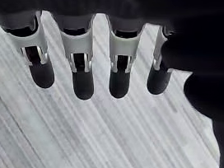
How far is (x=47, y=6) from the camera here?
0.095 m

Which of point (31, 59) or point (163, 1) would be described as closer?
point (163, 1)

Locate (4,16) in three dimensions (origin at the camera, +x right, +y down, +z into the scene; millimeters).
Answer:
(-43, -26, 111)

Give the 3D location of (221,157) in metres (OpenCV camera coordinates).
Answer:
(0.036, 0.024, 0.077)

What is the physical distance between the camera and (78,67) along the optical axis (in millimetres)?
171

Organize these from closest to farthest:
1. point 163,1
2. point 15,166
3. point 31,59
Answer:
point 163,1 < point 31,59 < point 15,166

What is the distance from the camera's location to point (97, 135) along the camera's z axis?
647 millimetres

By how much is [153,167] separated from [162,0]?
2.176 feet

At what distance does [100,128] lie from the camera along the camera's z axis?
0.658 m

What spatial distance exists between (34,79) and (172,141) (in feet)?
2.050

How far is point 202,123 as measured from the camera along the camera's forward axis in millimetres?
805

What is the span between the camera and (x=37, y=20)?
0.414 feet

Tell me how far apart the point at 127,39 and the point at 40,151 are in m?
0.509

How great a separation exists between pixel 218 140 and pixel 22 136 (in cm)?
57.3

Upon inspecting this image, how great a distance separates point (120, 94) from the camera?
197mm

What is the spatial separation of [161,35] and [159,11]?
0.196ft

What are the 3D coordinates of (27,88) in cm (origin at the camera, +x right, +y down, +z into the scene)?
(-20.4, 1.4, 63.0)

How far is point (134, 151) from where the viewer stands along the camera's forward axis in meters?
0.665

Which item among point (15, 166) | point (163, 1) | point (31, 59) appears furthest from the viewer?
point (15, 166)

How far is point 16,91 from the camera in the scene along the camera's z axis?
0.617 meters

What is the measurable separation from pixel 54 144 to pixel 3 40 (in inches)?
10.95

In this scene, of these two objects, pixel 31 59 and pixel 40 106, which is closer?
pixel 31 59
